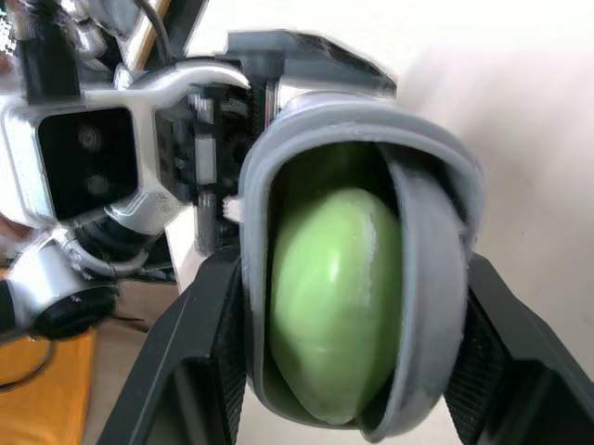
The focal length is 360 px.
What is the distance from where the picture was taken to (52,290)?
0.277 meters

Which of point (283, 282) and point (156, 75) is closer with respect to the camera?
point (283, 282)

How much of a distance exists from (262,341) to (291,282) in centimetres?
1.6

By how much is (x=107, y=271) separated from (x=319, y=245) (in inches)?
10.72

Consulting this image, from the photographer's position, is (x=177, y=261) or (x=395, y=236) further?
(x=177, y=261)

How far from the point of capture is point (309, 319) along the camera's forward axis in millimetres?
60

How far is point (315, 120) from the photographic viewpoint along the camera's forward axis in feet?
0.198

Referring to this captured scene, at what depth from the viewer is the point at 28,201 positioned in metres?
0.127

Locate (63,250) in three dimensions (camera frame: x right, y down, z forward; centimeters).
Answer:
(-18.6, 2.2, 28.4)

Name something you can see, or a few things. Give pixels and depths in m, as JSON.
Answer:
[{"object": "grey lid", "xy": [422, 279], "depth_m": 0.056}, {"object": "green soap", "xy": [334, 307], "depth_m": 0.058}]

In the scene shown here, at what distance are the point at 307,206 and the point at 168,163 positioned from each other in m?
0.116

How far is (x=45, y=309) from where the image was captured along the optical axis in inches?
10.87

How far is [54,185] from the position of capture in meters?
0.126

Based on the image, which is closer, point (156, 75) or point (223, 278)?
point (223, 278)

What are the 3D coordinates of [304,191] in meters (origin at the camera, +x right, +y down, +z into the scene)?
(0.001, -0.006, 0.067)

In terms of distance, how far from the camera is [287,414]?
73mm

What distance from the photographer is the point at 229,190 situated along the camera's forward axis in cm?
16.0

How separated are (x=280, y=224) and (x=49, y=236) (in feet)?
0.981
